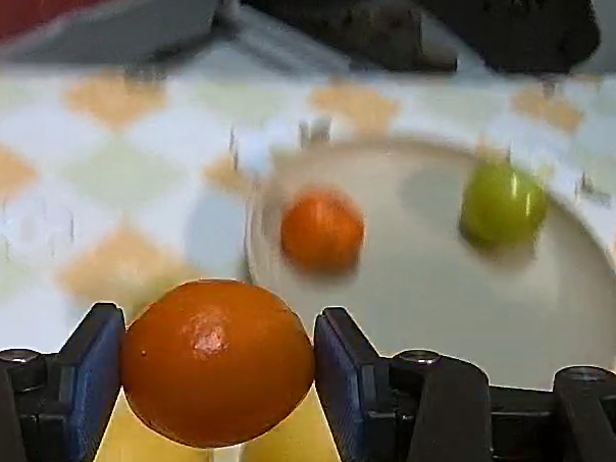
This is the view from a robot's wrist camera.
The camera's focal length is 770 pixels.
1. Subtracting the camera distance of the orange near (x=216, y=357) from that of the green fruit near (x=505, y=206), is the result negative or positive? Answer in JSON.
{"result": "positive"}
2. If the image were flipped horizontally, which would be further left, the green fruit near (x=505, y=206) or the orange near (x=216, y=357)? Answer in JSON.
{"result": "the green fruit"}
3. Suppose someone rolled the green fruit near (x=505, y=206) directly at the orange near (x=216, y=357). Would it head toward the right or left of the photo? Answer in JSON.
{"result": "left"}
